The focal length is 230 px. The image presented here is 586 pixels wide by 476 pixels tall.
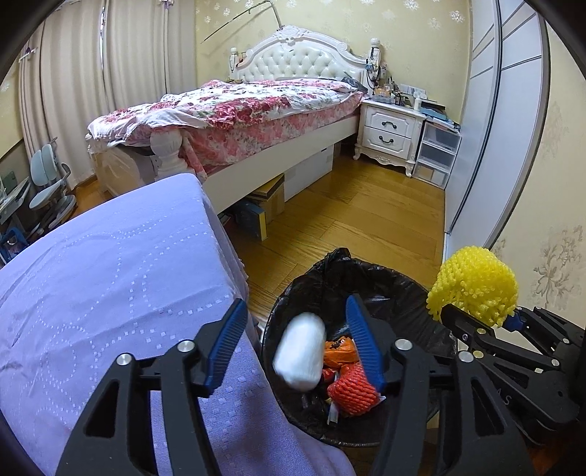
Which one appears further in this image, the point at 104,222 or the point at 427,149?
the point at 427,149

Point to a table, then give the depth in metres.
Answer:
(109,256), 0.186 metres

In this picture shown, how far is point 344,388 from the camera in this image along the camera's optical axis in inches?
9.61

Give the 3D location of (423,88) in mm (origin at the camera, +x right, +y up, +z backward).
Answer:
(1170, 1429, -1408)

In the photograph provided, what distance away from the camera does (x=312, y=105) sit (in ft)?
3.25

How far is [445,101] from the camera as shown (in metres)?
1.35

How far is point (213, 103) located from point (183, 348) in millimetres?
855

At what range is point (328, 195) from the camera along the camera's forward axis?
1.39 m

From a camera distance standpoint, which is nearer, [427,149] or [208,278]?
[208,278]

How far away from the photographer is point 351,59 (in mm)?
1529

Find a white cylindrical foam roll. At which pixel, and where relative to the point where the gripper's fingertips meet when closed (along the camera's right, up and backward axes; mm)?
[300,351], offset (8, -100, -135)

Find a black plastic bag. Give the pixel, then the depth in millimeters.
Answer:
[370, 289], 364 millimeters

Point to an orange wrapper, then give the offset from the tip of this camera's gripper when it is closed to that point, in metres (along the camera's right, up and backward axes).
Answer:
[338,351], offset (0.067, -0.125, -0.180)

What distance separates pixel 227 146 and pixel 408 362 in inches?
31.40

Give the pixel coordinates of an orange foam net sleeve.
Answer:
(353, 390)

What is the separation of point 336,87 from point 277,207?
93.9 cm

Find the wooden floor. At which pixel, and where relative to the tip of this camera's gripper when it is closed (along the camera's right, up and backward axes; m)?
(366,212), offset (0.423, 0.234, -1.137)

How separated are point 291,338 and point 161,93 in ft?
10.60

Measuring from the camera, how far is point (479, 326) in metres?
0.10

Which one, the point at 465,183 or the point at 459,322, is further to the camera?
the point at 465,183

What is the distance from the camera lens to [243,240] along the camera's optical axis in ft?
3.51

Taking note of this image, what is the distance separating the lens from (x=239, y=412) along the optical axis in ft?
0.33

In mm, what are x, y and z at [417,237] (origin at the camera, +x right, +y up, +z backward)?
(685, 52, -1122)
